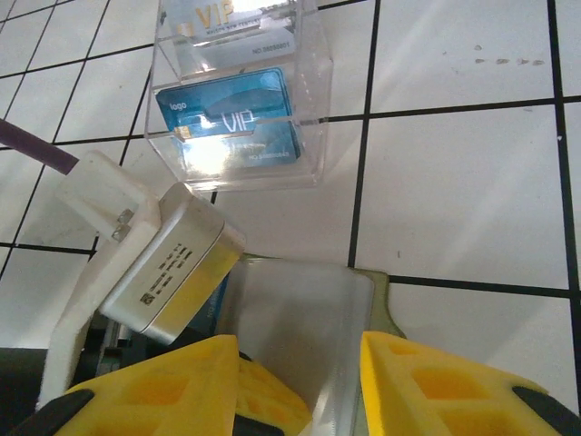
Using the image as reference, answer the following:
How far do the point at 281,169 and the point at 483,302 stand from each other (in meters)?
0.131

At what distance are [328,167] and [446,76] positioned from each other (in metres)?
0.088

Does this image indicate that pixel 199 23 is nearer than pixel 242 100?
No

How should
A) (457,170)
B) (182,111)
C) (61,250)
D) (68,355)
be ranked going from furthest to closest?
(61,250) → (182,111) → (457,170) → (68,355)

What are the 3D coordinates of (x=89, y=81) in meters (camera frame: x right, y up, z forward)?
(-0.198, 0.139, 0.351)

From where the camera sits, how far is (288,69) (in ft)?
0.644

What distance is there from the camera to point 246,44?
0.223 meters

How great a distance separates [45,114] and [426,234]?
381 millimetres

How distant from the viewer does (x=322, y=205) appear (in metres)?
0.213

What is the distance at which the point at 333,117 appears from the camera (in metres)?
0.230

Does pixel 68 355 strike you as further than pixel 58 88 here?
No

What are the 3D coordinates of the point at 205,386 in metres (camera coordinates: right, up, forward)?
(-0.016, -0.030, 0.066)

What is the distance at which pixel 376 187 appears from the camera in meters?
0.204

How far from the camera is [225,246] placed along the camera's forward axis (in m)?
0.106

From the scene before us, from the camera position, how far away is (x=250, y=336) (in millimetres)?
195

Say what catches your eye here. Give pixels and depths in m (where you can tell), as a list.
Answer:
- clear box (309, 109)
- credit cards (231, 123): 0.215 m

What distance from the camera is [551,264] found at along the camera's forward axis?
161mm

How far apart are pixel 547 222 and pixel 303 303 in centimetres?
12.3
